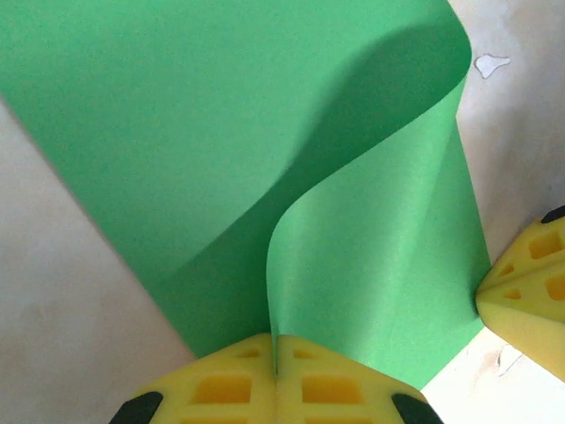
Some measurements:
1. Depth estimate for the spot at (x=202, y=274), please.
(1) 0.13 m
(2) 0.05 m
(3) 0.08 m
3
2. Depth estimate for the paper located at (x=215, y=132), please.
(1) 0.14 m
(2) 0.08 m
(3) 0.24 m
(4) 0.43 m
2
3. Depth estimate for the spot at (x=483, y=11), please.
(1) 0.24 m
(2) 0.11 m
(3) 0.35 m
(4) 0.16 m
2
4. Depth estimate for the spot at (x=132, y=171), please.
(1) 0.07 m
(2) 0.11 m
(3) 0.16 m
1
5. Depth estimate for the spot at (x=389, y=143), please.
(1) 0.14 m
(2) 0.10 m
2
